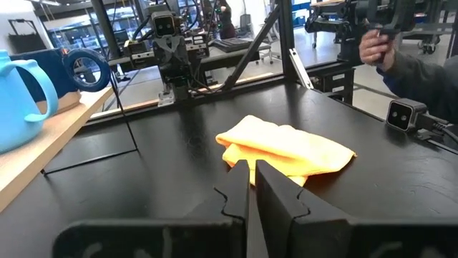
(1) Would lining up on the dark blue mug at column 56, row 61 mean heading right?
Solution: No.
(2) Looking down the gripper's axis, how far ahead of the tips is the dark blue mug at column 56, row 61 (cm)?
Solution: 25 centimetres.
